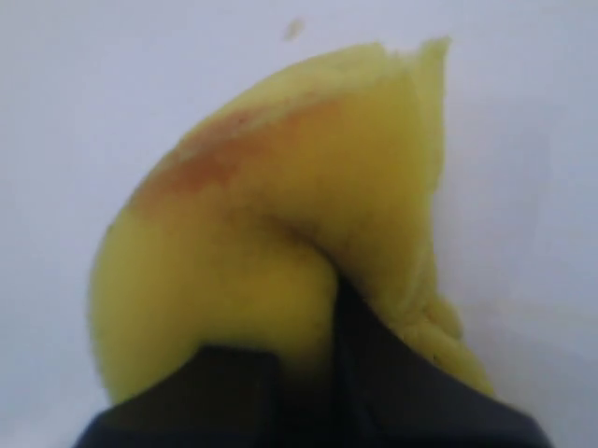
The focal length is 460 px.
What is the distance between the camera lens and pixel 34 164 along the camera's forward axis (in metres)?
0.220

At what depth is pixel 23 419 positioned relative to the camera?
311 millimetres

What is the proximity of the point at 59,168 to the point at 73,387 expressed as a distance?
131 mm

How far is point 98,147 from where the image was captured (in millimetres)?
190

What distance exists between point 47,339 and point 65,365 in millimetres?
19

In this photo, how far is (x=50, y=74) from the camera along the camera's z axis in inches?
7.57

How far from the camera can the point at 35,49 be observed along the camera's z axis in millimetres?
193

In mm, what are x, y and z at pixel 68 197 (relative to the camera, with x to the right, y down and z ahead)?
(-105, -3, 212)

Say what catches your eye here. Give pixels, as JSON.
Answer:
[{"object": "squeezed sponge", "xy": [281, 215]}]

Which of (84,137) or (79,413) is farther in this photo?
(79,413)

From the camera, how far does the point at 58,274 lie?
23.8 centimetres

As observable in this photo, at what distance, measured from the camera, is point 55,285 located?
243 millimetres

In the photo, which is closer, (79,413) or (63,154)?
(63,154)

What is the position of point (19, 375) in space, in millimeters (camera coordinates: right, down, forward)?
(-177, 110, 296)

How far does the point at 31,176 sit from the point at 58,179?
2.3 centimetres

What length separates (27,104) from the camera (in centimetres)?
20.7

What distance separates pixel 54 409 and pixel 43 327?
0.191 feet
